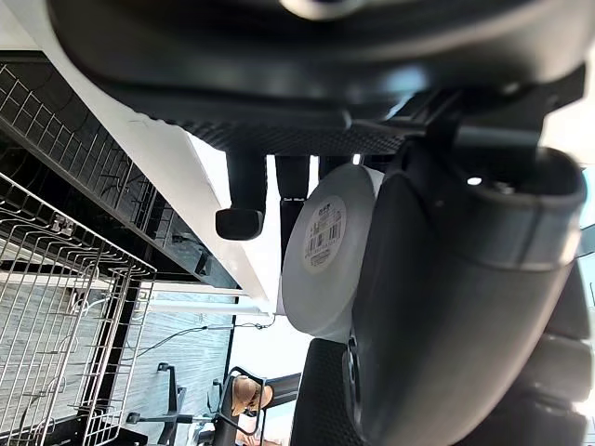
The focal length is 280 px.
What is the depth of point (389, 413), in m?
0.062
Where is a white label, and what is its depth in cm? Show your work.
Location: (325, 231)
Edges: (311, 272), (337, 196)
Apparent size = sqrt((337 - 311)**2 + (272 - 196)**2) = 80 px
Actual size ~ 2.8 cm
Distance from the camera = focal length * actual size / apparent size = 280 * 2.8 / 80 = 9.8 cm
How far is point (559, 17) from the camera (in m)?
0.037
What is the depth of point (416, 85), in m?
0.045
